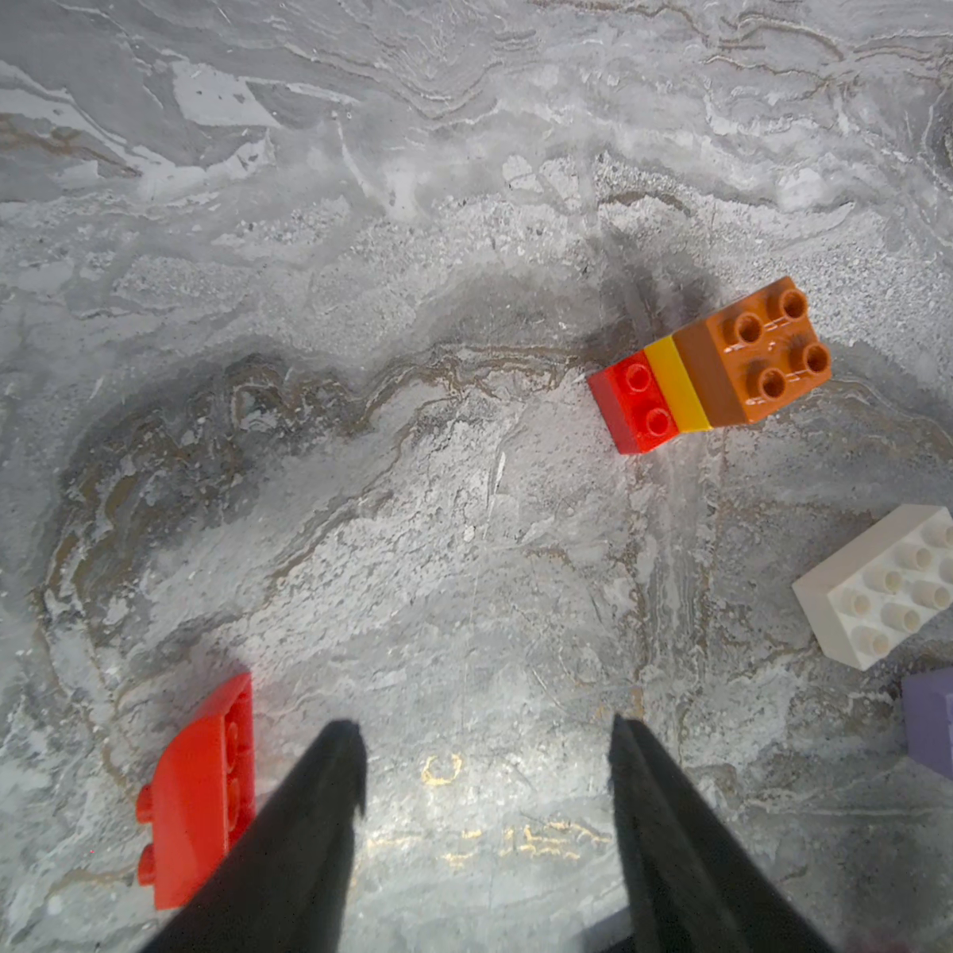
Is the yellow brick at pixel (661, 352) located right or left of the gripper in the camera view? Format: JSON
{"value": "right"}

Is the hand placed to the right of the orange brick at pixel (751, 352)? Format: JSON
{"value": false}

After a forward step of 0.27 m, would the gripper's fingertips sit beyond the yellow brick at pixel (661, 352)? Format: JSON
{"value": true}

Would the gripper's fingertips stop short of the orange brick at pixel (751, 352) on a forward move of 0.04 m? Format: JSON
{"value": true}

